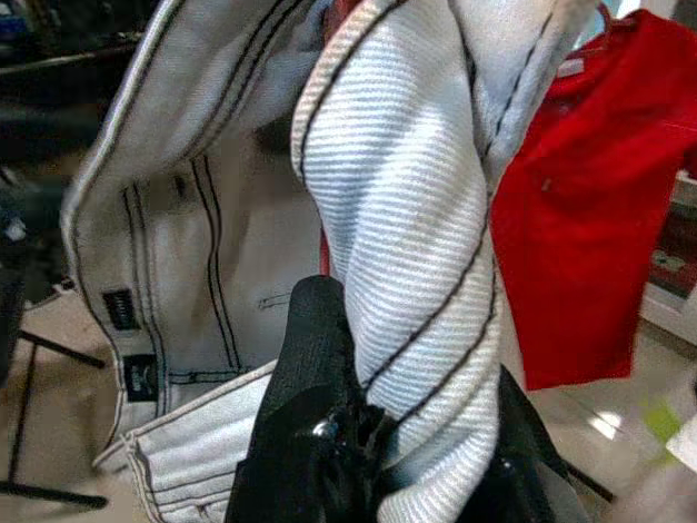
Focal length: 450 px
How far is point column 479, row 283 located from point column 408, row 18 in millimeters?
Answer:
Approximately 35 mm.
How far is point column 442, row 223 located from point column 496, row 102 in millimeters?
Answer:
Approximately 21 mm.
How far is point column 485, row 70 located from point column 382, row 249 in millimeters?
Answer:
Approximately 29 mm.
